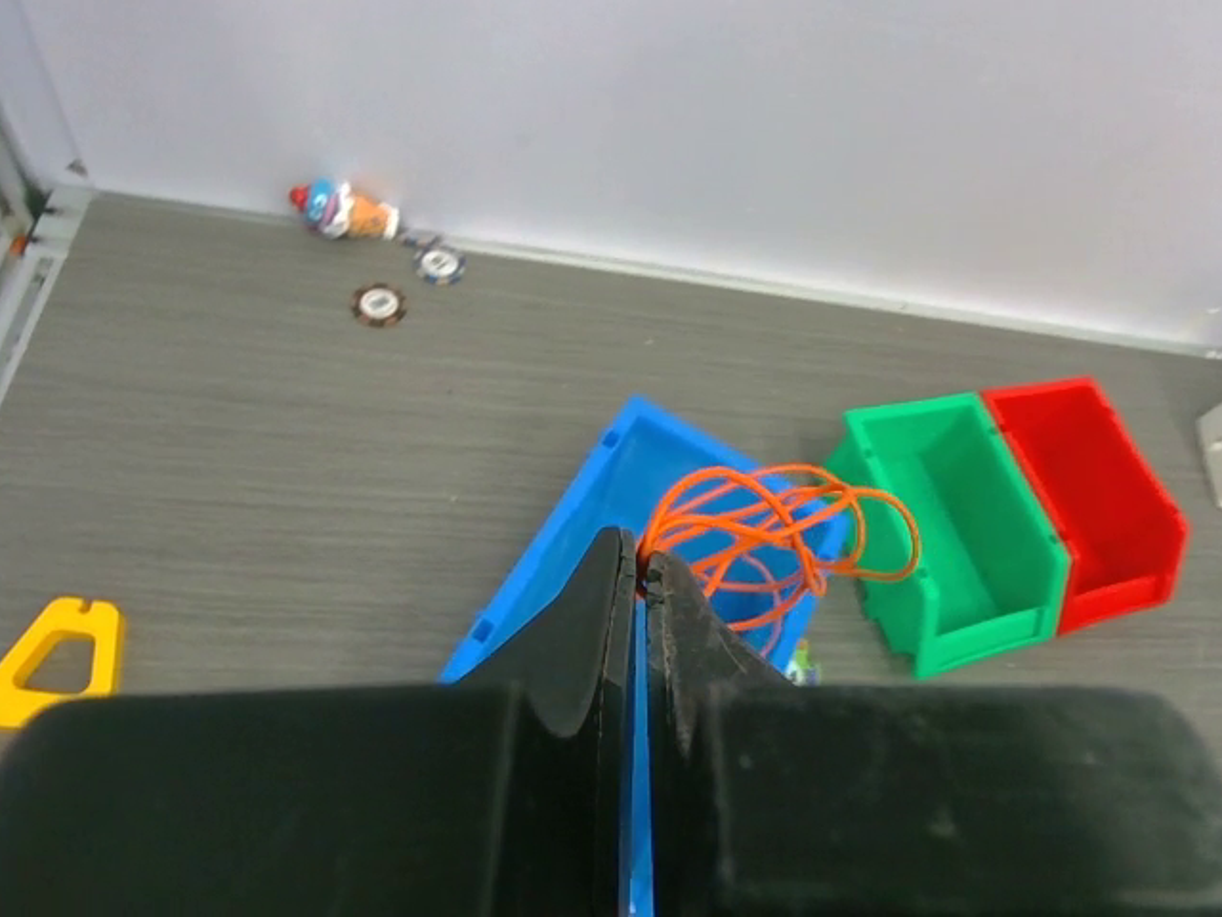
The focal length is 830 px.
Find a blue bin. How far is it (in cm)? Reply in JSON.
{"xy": [650, 449], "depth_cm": 51.1}
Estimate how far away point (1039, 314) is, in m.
0.805
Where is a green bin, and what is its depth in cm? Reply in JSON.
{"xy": [970, 610], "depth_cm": 61.1}
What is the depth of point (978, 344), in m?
0.765
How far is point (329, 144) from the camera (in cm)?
60.5
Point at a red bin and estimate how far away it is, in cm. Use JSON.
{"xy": [1100, 491], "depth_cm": 65.5}
